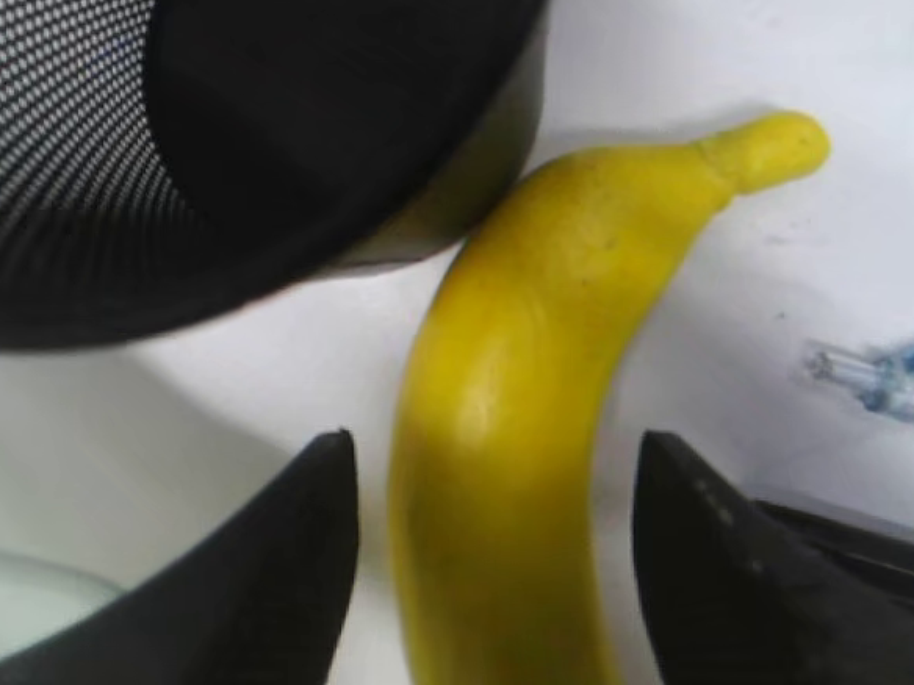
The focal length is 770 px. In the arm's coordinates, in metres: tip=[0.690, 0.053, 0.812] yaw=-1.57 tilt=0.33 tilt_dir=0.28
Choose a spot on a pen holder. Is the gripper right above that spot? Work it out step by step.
Pen holder: pixel (213, 105)
Going straight down, the gripper lands at: (495, 506)
Offset right in the picture: about -0.058 m
Offset up in the picture: about 0.066 m
Picture right, in the arm's axes = (cos(yaw), sin(yaw)) = (cos(-1.57), sin(-1.57)) = (0.001, -1.000)
Picture up, in the arm's axes = (-sin(yaw), cos(yaw)) = (1.000, 0.001)
Move = offset right * picture right + offset up * picture up = -0.058 * (0.001, -1.000) + 0.066 * (1.000, 0.001) = (0.066, 0.058) m
Goal = tip + move = (0.690, 0.053) + (0.066, 0.058) = (0.756, 0.111) m
Length of the move = sqrt(0.066^2 + 0.058^2) = 0.088 m
Lined up (within 0.02 m)? 0.088 >= 0.02, so no
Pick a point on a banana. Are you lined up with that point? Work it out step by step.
Banana: pixel (526, 372)
Going straight down, the gripper lands at: (495, 506)
Offset right in the picture: about 0.004 m
Offset up in the picture: about 0.020 m
Picture right, in the arm's axes = (cos(yaw), sin(yaw)) = (cos(-1.57), sin(-1.57)) = (0.001, -1.000)
Picture up, in the arm's axes = (-sin(yaw), cos(yaw)) = (1.000, 0.001)
Move = offset right * picture right + offset up * picture up = 0.004 * (0.001, -1.000) + 0.020 * (1.000, 0.001) = (0.020, -0.004) m
Goal = tip + move = (0.690, 0.053) + (0.020, -0.004) = (0.710, 0.049) m
Length of the move = sqrt(0.020^2 + (-0.004)^2) = 0.02040 m
Lined up (within 0.02 m)? 0.02040 >= 0.02, so no
